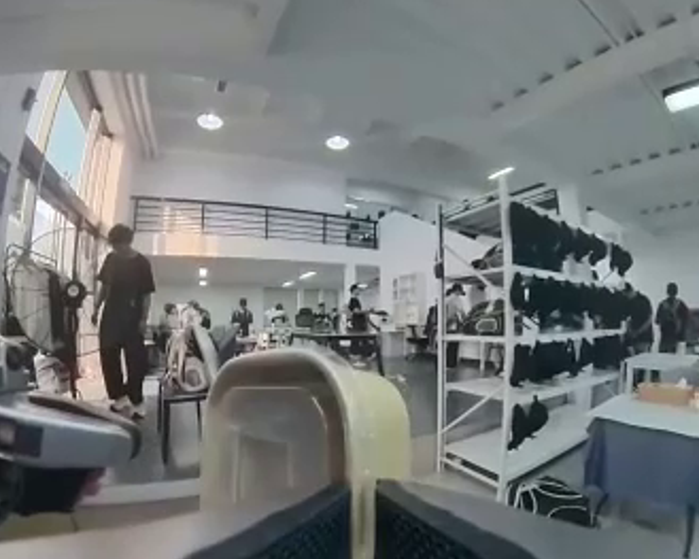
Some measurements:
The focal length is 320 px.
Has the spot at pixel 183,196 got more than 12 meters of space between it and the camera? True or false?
False.
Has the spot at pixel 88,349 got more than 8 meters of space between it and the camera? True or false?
False.
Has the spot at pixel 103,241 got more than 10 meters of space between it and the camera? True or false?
False.
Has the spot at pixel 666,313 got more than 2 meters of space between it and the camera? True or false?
True.
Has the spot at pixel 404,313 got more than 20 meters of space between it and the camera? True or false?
False.
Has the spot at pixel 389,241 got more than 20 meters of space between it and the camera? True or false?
False.
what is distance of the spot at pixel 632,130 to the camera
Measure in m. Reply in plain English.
From the lens, the spot at pixel 632,130 is about 2.25 meters away.
